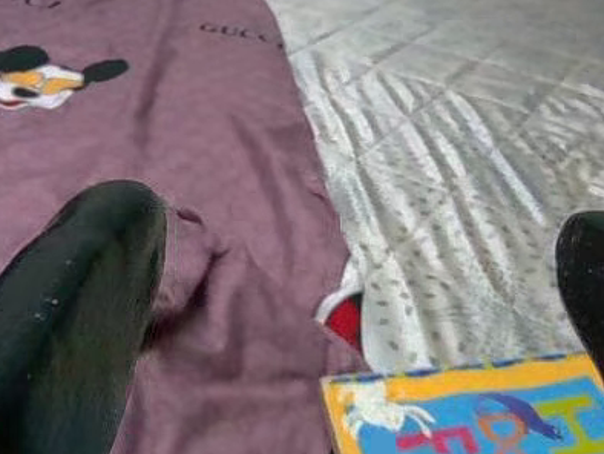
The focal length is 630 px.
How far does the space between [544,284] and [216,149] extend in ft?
0.891

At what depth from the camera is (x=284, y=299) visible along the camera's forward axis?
36.4cm

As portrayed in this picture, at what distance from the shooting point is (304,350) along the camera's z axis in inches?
13.79

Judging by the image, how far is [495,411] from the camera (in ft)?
1.151

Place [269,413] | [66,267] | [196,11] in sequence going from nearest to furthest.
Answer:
[66,267]
[269,413]
[196,11]

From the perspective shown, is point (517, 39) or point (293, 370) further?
point (517, 39)

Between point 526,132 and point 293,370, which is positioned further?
point 526,132

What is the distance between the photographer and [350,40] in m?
0.771

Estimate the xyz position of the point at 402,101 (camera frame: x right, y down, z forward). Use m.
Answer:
(0.106, -0.132, 0.649)

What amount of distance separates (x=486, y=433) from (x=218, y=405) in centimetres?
14.6

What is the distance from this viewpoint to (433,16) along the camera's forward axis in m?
0.853

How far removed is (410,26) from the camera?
2.684 feet

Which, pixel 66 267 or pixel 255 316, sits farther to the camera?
pixel 255 316

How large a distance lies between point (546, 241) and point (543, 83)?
0.297m

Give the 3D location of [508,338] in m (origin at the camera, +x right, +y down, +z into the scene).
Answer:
(0.135, 0.073, 0.409)

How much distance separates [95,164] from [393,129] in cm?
28.0

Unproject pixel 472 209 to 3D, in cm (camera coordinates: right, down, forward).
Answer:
(14.1, -1.5, 51.1)

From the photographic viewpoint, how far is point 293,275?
0.400 m

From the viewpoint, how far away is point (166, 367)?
299mm

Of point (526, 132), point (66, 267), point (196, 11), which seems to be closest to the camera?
point (66, 267)

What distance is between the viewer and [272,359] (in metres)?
0.338

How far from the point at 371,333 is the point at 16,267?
1.102ft

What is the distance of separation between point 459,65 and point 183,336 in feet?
1.788
